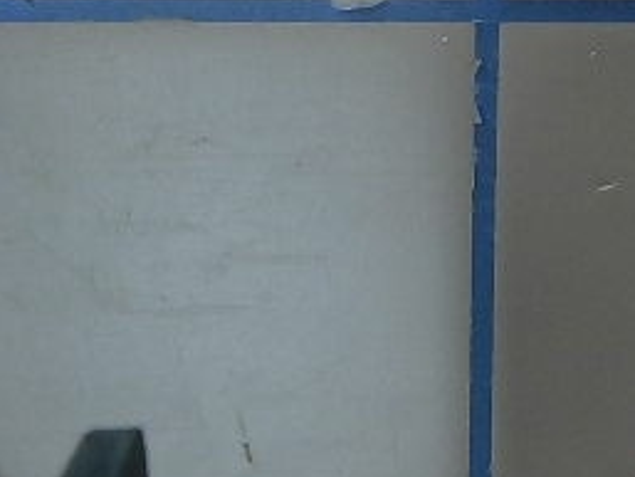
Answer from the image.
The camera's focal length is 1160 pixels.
Seen from the camera, pixel (381,149) lies at a depth of 47.7 centimetres.
Pixel (287,171) lies at roughly 48.3 centimetres from the camera.
A straight line from pixel (245,149) to pixel (502,300) would be 12.5 centimetres long.
Pixel (512,164) appears at a camera distance of 47.3 centimetres.
The image puts pixel (401,243) at a depth of 48.6 centimetres.
Pixel (277,236) sits 49.1 centimetres from the camera.
The 3D distance between pixel (512,164) and pixel (401,243) comes to 5.7 centimetres.
